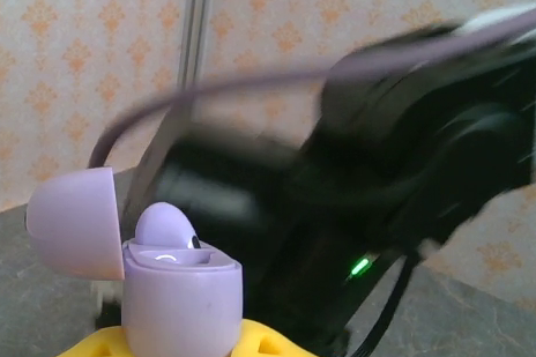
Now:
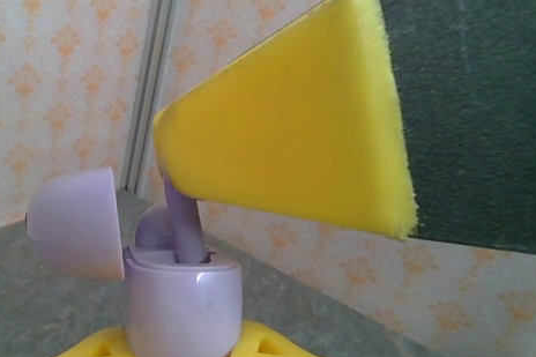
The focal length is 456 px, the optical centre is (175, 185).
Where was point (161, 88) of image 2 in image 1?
[203, 55]
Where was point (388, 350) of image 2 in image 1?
[433, 289]
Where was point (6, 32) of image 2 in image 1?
[57, 11]
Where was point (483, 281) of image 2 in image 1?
[532, 219]
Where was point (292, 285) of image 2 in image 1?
hidden
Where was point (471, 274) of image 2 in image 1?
[520, 213]
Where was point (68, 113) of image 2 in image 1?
[117, 84]
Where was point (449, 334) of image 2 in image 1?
[499, 275]
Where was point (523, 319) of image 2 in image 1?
out of view
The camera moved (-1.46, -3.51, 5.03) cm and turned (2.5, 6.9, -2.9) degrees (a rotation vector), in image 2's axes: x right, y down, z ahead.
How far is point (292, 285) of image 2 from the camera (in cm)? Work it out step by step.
In image 1: hidden, so can't triangulate
Estimated depth: about 72.7 cm
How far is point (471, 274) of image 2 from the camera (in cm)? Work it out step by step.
In image 1: (520, 213)
Lens distortion: small
With the camera's turn undone = (520, 213) rotated by (-2.5, -6.9, 2.9) degrees = (440, 245)
Disparity in x = 440 - 471 = -31 px
Pixels from centre = 440 - 175 = 265 px
Depth = (focal length * move right - pixels from centre * move ahead) / disparity = (456 * (-1.46) - 265 * 5.03) / (-31) = (-665.76 - 1332.95) / (-31) = -1998.71 / (-31) = 64.5 cm
